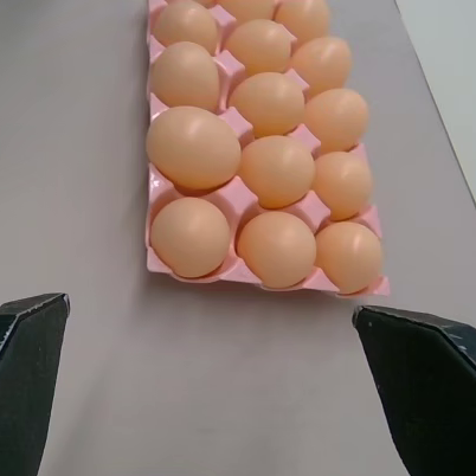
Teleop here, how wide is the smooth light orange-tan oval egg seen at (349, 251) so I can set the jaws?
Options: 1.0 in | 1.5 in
1.5 in
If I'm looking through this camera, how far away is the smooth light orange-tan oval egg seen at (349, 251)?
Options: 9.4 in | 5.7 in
9.4 in
